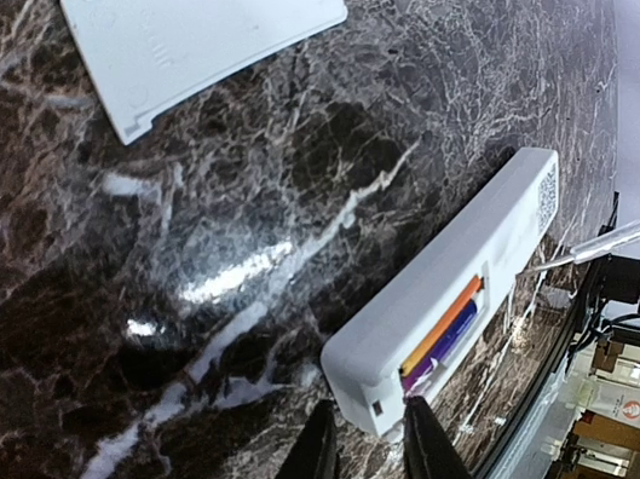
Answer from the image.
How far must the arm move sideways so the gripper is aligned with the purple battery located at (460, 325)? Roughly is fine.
right: 3 centimeters

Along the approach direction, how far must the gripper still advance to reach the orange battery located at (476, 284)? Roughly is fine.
4 centimeters

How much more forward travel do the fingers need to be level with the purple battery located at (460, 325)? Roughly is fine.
4 centimeters

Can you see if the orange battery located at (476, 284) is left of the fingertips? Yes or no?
no

